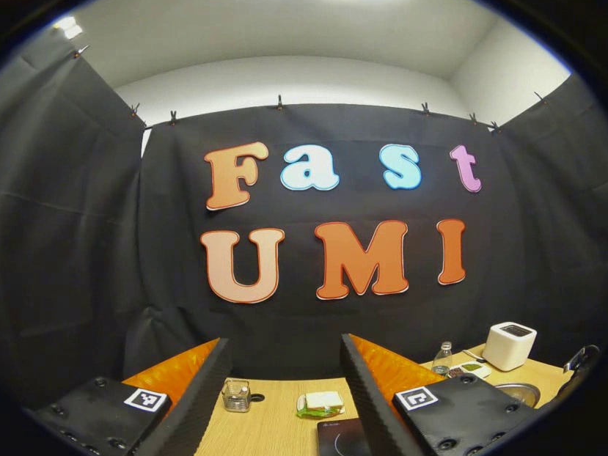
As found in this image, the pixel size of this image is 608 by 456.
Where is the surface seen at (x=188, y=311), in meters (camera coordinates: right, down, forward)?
(-0.464, 0.388, 0.819)

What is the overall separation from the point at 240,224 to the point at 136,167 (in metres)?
0.62

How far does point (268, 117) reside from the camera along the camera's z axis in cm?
104.9

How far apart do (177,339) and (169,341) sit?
3.6cm

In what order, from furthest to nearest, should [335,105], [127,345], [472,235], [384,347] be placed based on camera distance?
[335,105] → [472,235] → [384,347] → [127,345]

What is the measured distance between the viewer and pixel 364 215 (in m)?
0.90

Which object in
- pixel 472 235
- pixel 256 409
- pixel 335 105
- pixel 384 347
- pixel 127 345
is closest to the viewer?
pixel 256 409

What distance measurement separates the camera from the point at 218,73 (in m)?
1.83

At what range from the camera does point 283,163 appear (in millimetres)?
970

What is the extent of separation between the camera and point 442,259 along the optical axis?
86.8 centimetres

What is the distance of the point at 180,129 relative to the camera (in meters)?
1.04

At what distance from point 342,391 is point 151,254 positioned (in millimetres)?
956

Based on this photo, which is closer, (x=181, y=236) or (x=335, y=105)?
(x=181, y=236)

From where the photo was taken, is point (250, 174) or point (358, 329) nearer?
point (358, 329)

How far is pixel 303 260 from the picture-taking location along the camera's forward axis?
0.86 meters

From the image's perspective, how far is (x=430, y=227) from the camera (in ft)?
2.93

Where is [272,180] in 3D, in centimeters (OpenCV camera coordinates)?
(-12.8, -22.4, 94.9)

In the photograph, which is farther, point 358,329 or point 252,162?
point 252,162

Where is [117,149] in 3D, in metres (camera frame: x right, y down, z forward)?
(-0.766, -0.390, 0.700)

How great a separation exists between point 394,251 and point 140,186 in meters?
1.16

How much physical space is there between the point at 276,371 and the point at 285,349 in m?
0.12

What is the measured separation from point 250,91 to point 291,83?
1.258 ft

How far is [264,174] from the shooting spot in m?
0.96
